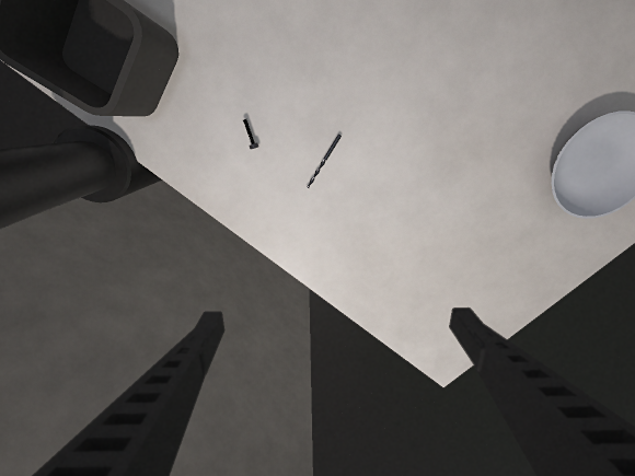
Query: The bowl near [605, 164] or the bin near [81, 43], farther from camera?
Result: The bowl
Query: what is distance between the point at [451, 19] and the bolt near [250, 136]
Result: ~0.256 metres
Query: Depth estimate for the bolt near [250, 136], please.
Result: ~0.358 metres
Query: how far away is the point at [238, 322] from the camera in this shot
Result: ~0.853 metres
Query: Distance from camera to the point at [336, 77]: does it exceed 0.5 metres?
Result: No
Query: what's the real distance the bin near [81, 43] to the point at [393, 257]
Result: ~0.448 metres
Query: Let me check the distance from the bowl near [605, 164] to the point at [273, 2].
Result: ~0.450 metres
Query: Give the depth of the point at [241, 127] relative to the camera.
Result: ~0.361 metres
